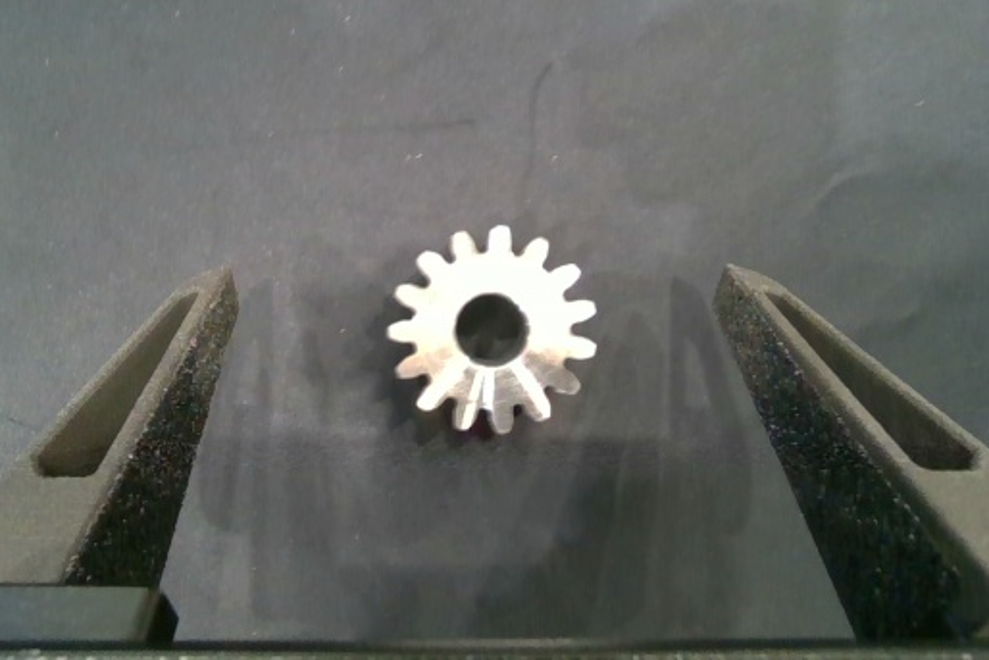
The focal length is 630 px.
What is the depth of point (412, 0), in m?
0.156
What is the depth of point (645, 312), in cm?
15.2
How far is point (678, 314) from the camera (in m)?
0.152
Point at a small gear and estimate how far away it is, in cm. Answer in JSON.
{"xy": [472, 364], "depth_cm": 12.8}
